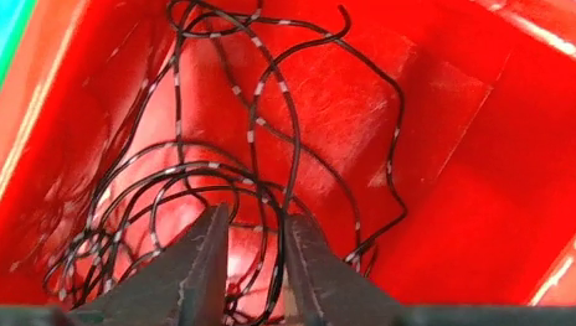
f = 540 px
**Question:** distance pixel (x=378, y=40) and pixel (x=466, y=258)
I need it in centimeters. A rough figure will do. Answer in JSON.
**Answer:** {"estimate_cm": 7}

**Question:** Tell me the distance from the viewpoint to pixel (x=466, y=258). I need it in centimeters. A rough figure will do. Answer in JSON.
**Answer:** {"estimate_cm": 14}

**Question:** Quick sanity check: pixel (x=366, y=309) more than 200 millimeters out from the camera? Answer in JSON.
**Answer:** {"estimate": false}

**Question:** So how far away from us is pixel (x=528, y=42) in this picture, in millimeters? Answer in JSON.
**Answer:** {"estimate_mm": 106}

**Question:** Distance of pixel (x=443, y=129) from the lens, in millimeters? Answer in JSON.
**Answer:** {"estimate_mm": 178}

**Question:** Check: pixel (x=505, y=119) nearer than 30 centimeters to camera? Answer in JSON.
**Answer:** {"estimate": true}

